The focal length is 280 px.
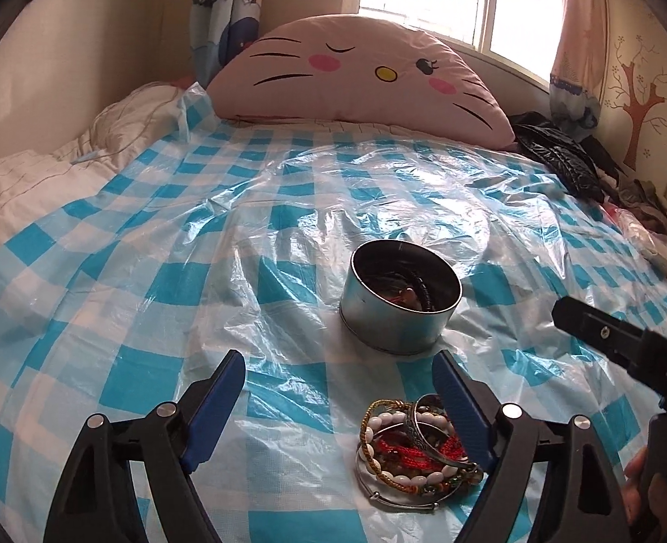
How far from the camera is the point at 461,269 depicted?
0.291 meters

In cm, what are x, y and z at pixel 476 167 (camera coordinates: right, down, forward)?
(38.6, -28.6, 64.4)

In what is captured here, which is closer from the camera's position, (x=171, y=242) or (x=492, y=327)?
(x=492, y=327)

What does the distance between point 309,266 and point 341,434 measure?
16.4 centimetres

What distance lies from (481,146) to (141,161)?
3.219ft

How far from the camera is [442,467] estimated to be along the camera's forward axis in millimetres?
122

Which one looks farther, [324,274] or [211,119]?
[211,119]

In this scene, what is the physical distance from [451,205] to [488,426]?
416 mm

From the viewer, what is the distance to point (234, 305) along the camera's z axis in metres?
0.219

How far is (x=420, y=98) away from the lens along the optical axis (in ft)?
2.402

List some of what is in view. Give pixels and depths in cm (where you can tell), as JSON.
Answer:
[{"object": "blue checked plastic sheet", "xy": [168, 275], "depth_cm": 23.9}, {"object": "pink cat-face cushion", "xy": [366, 78], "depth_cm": 70.8}, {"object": "cream quilt", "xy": [38, 177]}, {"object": "round metal tin", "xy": [400, 298]}]

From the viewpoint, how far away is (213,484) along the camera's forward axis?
3.92 inches

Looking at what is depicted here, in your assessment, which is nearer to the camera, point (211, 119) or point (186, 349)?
point (186, 349)

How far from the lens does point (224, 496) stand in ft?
0.312

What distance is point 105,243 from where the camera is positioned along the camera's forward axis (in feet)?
0.732

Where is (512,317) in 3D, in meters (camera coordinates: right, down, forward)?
(0.191, 0.048, 0.250)

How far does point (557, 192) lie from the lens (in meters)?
0.603

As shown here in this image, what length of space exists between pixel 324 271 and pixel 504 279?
21.0cm
